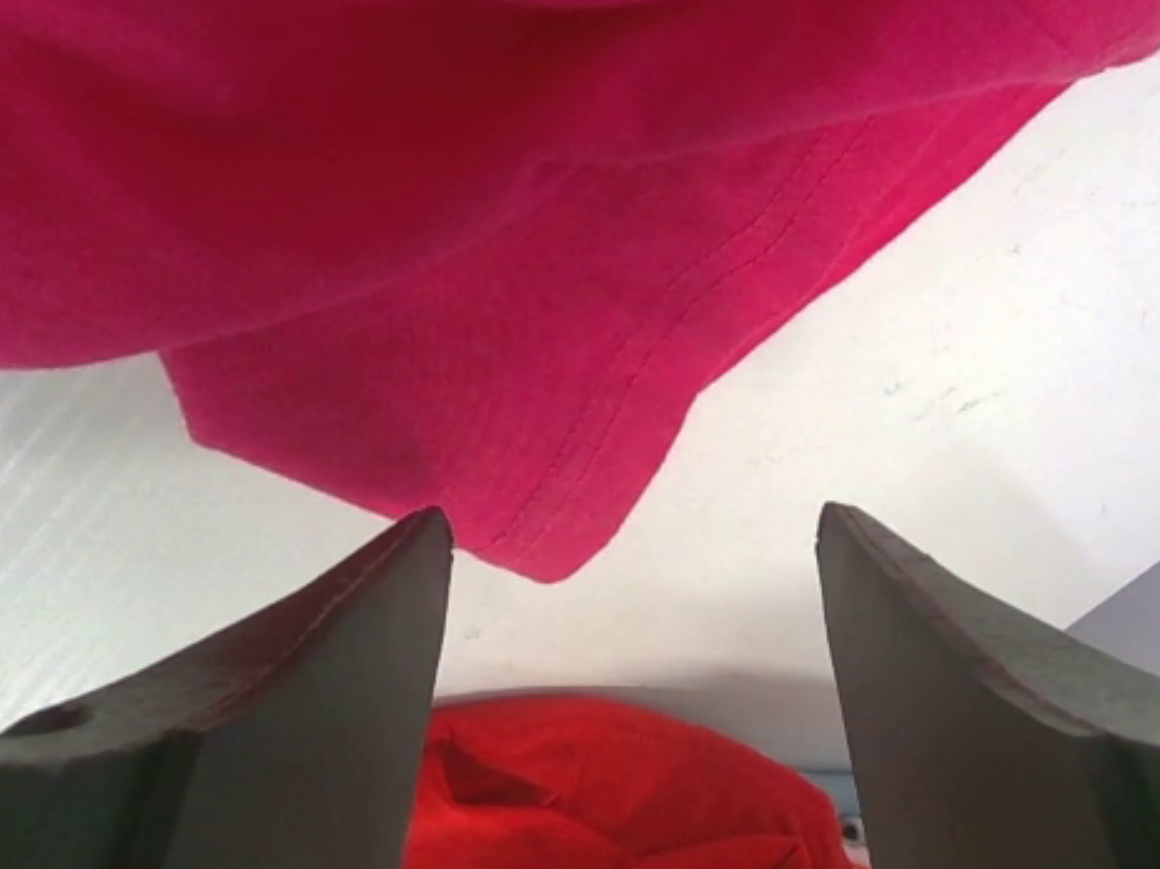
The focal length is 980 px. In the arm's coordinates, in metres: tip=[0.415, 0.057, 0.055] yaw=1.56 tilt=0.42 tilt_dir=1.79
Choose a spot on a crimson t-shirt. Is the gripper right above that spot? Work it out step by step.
Crimson t-shirt: pixel (462, 103)
Going straight down, the gripper lands at: (572, 424)
Offset right in the image ≈ -0.011 m
Offset up in the image ≈ 0.060 m
Image right, in the arm's axes = (cos(yaw), sin(yaw)) = (cos(1.56), sin(1.56)) = (0.011, 1.000)
Image up, in the arm's axes = (-sin(yaw), cos(yaw)) = (-1.000, 0.011)
Move = offset right * image right + offset up * image up = -0.011 * (0.011, 1.000) + 0.060 * (-1.000, 0.011) = (-0.060, -0.010) m
New position = tip + move = (0.415, 0.057) + (-0.060, -0.010) = (0.355, 0.047) m
Distance to move = sqrt((-0.060)^2 + (-0.010)^2) = 0.061 m
Lined up (within 0.02 m)? 0.061 >= 0.02, so no
